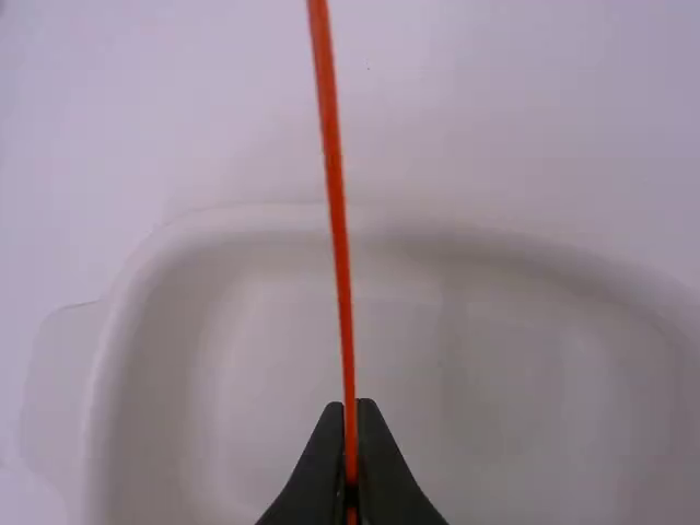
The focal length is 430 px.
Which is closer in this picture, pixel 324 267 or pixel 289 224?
pixel 289 224

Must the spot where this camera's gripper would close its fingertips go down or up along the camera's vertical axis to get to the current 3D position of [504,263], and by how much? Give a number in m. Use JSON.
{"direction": "up", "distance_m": 0.036}

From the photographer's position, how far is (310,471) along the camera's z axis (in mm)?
63

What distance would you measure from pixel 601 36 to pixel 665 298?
10.5 cm

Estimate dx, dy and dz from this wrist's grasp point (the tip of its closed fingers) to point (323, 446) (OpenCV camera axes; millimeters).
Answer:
(-5, -5, -24)

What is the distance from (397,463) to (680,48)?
0.181 meters

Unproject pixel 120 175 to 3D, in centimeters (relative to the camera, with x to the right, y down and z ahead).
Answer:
(-10.1, -4.0, 18.7)

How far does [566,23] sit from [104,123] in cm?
19.6

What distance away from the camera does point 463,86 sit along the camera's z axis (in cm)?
16.6

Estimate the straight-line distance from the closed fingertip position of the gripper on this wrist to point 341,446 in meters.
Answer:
0.023

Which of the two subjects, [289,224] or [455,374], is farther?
[455,374]

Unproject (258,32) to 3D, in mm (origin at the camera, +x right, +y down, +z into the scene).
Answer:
(-39, -100, 181)

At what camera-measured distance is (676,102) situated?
0.154 metres

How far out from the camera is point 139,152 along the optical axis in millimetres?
186

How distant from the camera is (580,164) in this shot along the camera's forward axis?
0.517 feet

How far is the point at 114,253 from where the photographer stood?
0.605 ft

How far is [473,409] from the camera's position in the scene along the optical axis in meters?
0.154

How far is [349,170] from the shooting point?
171 mm

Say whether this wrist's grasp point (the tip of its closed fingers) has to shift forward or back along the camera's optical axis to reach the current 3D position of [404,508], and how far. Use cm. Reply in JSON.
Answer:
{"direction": "back", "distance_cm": 4.0}

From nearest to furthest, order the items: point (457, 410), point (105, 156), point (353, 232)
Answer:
point (353, 232)
point (457, 410)
point (105, 156)

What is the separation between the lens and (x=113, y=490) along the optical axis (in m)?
0.141

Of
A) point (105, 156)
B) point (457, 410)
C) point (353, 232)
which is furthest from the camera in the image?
point (105, 156)

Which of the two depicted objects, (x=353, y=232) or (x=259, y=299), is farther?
(x=259, y=299)

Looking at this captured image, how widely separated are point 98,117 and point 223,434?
14.9 centimetres

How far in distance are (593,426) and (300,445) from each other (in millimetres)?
105

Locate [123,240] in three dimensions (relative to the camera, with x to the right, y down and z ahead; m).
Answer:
(-0.099, -0.012, 0.184)

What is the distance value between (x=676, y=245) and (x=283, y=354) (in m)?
0.149
